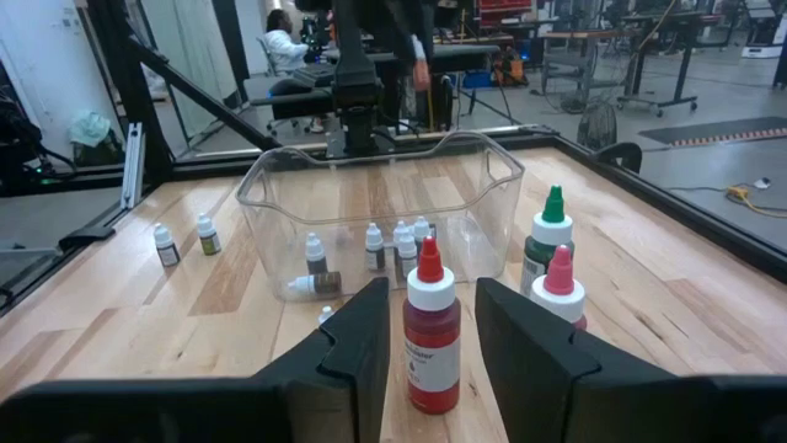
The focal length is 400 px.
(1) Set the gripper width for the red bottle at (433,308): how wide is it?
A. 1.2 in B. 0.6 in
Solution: A
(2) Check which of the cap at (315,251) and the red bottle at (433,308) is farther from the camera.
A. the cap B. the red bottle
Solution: A
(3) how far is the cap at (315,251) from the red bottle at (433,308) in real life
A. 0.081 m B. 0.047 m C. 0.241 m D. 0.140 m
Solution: D
